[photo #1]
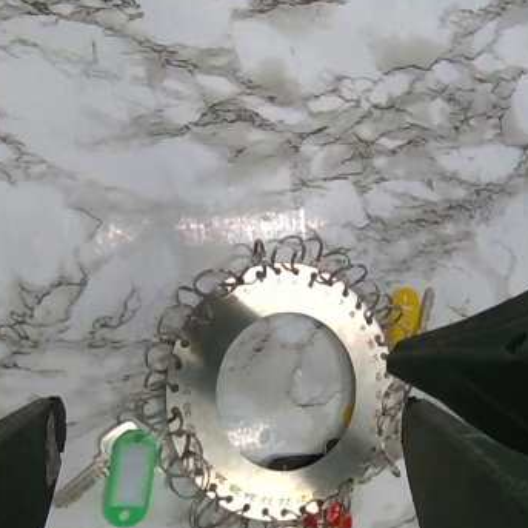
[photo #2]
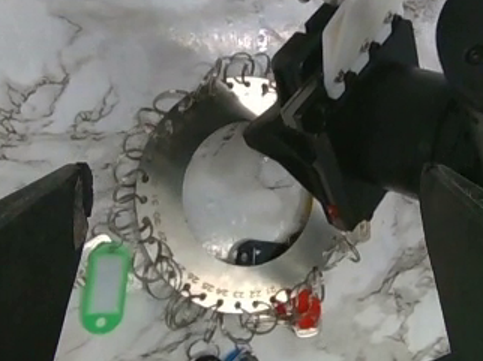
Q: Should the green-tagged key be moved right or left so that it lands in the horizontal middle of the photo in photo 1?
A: right
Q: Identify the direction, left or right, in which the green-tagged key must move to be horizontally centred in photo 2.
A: right
